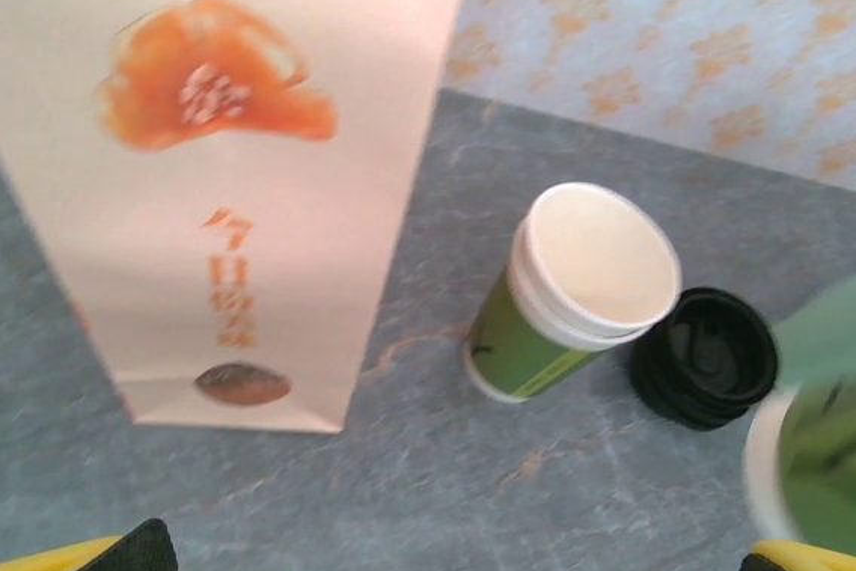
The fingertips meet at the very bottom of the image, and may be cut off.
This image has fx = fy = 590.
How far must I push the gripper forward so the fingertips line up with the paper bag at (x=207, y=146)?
3.9 in

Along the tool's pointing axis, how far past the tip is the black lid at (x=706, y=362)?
12.0 in

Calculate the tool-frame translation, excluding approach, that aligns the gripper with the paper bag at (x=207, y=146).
2.6 in to the left / 2.0 in up

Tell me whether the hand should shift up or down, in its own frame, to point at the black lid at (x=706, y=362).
down

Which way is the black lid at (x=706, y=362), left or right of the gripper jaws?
right

